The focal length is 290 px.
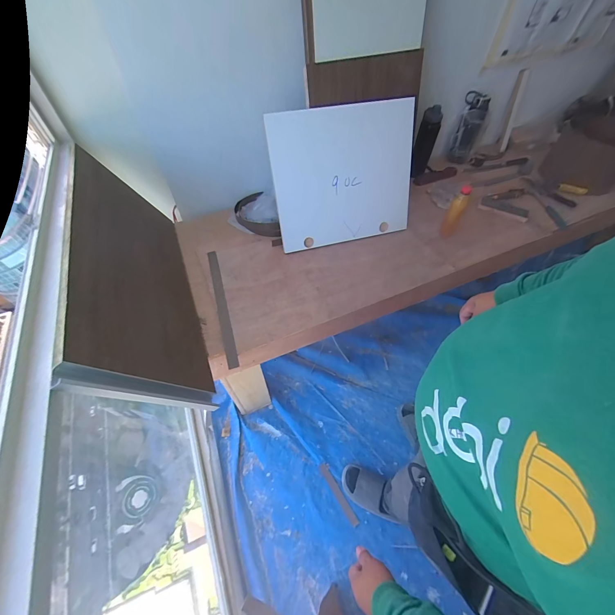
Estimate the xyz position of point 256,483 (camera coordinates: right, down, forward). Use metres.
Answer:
(-0.199, 0.695, 1.146)

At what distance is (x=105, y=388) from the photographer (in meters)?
0.46

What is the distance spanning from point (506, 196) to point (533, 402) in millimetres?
1281

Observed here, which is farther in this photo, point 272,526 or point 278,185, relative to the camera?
point 272,526

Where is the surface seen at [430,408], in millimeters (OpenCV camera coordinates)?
(144, 118, 339)

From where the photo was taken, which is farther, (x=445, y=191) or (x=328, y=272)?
(x=445, y=191)

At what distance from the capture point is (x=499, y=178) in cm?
127.6

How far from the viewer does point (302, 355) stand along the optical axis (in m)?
1.48

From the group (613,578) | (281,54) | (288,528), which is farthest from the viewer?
(288,528)

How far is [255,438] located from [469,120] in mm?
1605

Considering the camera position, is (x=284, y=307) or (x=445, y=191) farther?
(x=445, y=191)

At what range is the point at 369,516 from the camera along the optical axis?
1084 mm

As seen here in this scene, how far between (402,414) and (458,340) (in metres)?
1.04

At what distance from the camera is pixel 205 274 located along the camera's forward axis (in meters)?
0.94

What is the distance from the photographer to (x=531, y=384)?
217mm

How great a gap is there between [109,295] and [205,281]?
0.36 m

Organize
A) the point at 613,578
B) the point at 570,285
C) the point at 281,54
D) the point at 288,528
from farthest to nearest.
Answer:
the point at 288,528 > the point at 281,54 > the point at 570,285 > the point at 613,578

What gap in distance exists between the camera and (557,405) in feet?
0.61

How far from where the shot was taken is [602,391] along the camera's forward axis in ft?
0.54

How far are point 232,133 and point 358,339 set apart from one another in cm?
111.4

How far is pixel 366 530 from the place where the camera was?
3.485ft

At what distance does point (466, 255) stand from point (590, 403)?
93.6 centimetres

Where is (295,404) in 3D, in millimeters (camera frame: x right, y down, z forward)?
(-57, 443, 1325)
